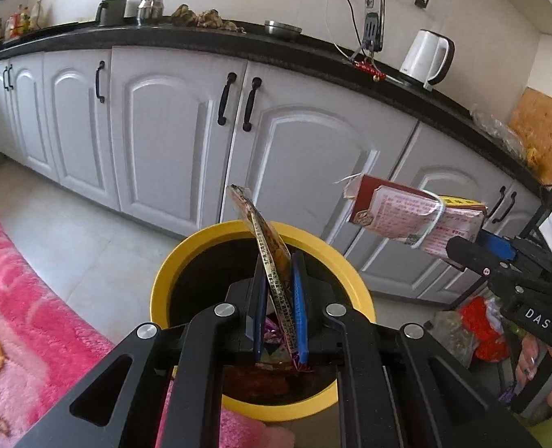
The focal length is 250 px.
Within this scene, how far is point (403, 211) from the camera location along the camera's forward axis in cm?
15.0

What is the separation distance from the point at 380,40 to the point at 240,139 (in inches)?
15.80

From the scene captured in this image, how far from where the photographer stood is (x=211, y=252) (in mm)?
337

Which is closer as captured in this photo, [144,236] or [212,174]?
[212,174]

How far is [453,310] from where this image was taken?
0.79 m

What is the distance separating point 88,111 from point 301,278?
826mm

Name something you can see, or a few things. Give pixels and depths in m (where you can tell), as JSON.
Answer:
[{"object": "white kettle", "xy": [425, 56], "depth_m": 0.604}, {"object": "pink blanket", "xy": [0, 310]}, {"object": "flat snack wrapper", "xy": [266, 246]}, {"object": "yellow-rimmed trash bin", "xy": [352, 282], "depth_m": 0.331}, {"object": "carton", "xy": [411, 215], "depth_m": 0.150}]

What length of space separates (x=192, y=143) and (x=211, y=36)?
0.899 ft

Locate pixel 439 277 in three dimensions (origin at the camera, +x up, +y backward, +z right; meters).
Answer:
(-0.210, -0.765, 0.598)

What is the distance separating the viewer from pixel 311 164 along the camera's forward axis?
0.57 m

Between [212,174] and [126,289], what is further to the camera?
[126,289]

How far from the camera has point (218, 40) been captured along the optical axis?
0.40 m

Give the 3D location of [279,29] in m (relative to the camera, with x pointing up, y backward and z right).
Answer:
(0.665, -0.671, 0.010)

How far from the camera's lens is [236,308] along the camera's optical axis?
0.08 m

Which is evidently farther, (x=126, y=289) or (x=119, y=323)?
(x=126, y=289)

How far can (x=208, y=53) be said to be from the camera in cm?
42.9

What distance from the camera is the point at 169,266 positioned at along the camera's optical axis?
10.96 inches

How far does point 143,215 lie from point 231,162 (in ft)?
1.39
